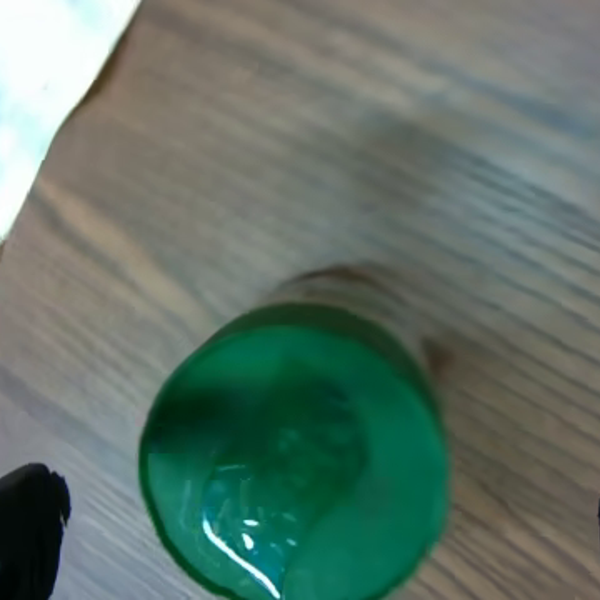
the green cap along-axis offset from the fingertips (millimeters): 12
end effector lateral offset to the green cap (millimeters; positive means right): -10
